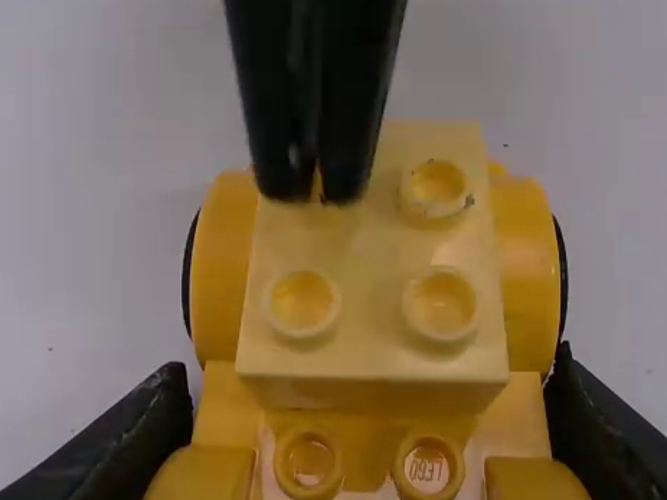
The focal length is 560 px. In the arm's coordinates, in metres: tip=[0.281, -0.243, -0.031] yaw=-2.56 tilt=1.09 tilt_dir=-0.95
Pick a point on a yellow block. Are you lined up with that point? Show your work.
Yellow block: at (372, 310)
Going straight down, the gripper lands at: (356, 396)
Offset right in the picture ≈ 0.004 m
Offset up in the picture ≈ 0.001 m
Picture right, in the arm's axes = (cos(yaw), sin(yaw)) = (cos(-2.56), sin(-2.56)) = (-0.836, -0.549)
Picture up, in the arm's axes = (-sin(yaw), cos(yaw)) = (0.549, -0.836)
Move = offset right × picture right + offset up × picture up = 0.004 × (-0.836, -0.549) + 0.001 × (0.549, -0.836) = (-0.003, -0.003) m
New position = tip + move = (0.281, -0.243) + (-0.003, -0.003) = (0.278, -0.246) m
Length of the move = √((-0.003)² + (-0.003)²) = 0.004 m
Lined up (within 0.02 m)? 0.004 < 0.02, so yes
